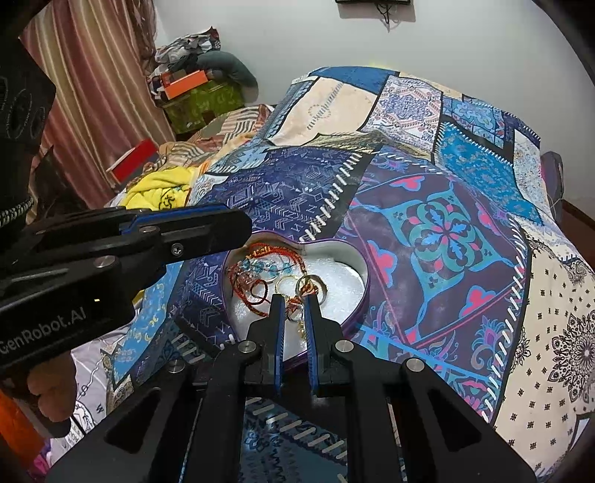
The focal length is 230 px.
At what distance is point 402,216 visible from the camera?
7.27 inches

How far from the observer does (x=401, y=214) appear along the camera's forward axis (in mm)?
186

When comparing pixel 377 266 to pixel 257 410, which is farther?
pixel 377 266

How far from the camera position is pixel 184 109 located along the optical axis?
1252 mm

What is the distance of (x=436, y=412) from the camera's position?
0.045m

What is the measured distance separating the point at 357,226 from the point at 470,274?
11.1 centimetres

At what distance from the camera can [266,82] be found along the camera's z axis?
4.382 feet

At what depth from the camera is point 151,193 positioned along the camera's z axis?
42.8 cm

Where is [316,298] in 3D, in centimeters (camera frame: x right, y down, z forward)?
(1.3, 2.7, 11.4)

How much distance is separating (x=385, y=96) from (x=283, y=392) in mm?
649

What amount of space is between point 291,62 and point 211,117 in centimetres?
65.0

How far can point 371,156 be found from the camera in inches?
9.30

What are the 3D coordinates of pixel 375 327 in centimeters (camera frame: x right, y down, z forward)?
(6.1, 5.8, 14.9)

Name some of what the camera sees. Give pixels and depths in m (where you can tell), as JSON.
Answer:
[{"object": "curtain", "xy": [93, 93]}, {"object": "blue bead string", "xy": [260, 266]}, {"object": "patchwork bedspread", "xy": [439, 230], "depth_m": 0.167}, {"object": "heart-shaped purple box", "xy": [366, 293], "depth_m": 0.134}]

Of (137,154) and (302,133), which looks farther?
(137,154)

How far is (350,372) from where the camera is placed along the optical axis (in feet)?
0.222

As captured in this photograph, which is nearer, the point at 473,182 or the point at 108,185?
the point at 473,182

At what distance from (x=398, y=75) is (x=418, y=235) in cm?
62.9
